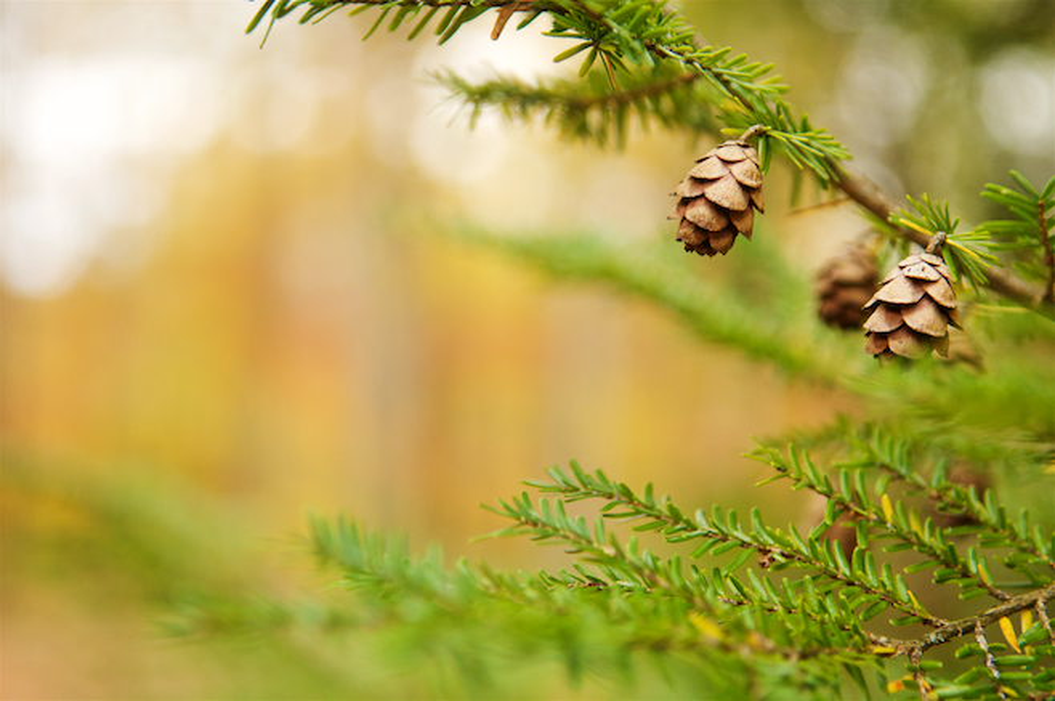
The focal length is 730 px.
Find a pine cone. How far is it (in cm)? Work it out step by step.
Location: (719, 199)
Edges: (695, 251), (744, 141)
Size in pixels = √((744 - 695)² + (251 - 141)²) = 120 px
True size ≈ 2.1 cm
Depth = focal length × true size / size in pixels = 730 × 2.1 / 120 = 12.8 cm
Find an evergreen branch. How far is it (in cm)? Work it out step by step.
Location: (738, 539)
Edges: (533, 485), (943, 623)
Size in pixels = √((943 - 533)² + (623 - 485)²) = 433 px
True size ≈ 8.0 cm
Depth = focal length × true size / size in pixels = 730 × 8.0 / 433 = 13.5 cm
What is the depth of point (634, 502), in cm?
13.6
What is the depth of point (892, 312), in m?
0.125
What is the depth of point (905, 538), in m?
0.139
